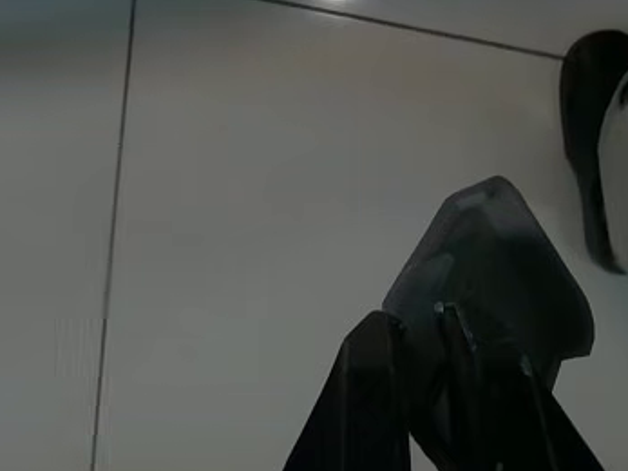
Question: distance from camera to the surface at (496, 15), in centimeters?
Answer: 54.9 centimeters

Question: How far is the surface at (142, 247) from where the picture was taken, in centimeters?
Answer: 68.4 centimeters

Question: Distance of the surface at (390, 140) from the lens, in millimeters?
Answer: 601 millimeters

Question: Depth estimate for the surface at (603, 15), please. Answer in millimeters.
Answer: 531 millimeters

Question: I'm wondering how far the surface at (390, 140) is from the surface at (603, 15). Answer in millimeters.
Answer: 186 millimeters

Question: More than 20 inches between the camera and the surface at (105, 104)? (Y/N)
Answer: Y

